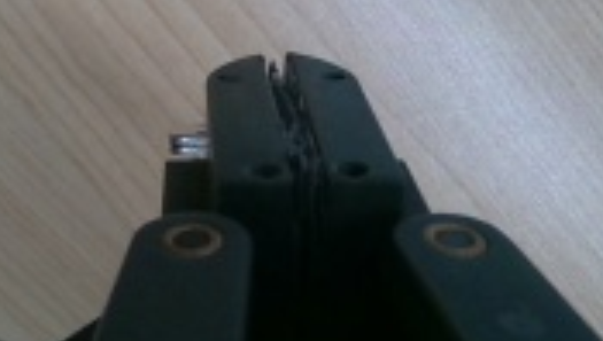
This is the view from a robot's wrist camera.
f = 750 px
the surface at (x=528, y=318) z-depth	0.07m
depth at the surface at (x=36, y=60)	0.21m
lens-to-surface at (x=584, y=211) distance	0.23m
the surface at (x=301, y=198) distance from lens	0.09m
the surface at (x=508, y=67) distance from lens	0.22m
camera depth of the surface at (x=590, y=156)	0.23m
the surface at (x=463, y=308) depth (from camera)	0.07m
